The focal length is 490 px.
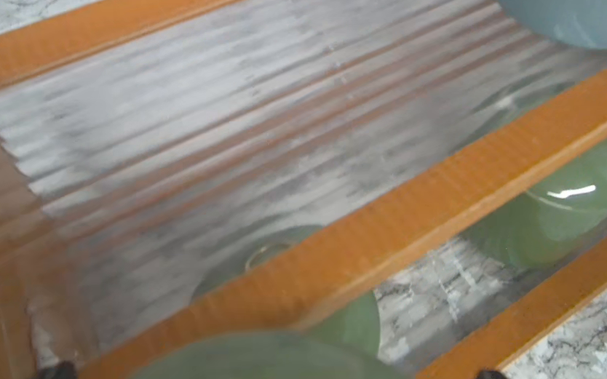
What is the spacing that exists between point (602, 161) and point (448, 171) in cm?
12.1

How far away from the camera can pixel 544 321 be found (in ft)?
0.961

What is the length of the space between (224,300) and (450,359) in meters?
0.178

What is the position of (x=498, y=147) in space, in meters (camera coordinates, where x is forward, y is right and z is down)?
(0.177, 0.067, -0.015)

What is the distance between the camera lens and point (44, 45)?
17.6 centimetres

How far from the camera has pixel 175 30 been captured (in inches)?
7.68

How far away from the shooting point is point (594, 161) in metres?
0.248

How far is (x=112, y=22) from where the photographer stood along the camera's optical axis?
0.185 m

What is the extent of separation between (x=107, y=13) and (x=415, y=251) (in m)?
0.144

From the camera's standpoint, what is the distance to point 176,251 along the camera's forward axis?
0.308 metres

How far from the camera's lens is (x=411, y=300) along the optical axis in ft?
1.023

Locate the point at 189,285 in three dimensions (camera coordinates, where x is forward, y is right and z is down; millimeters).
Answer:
(300, -70, 52)

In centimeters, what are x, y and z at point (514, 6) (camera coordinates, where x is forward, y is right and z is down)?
(20.6, 8.8, -7.3)

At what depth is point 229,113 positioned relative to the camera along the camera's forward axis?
357mm

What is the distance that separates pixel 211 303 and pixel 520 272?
24.0 cm

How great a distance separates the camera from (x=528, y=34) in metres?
0.212
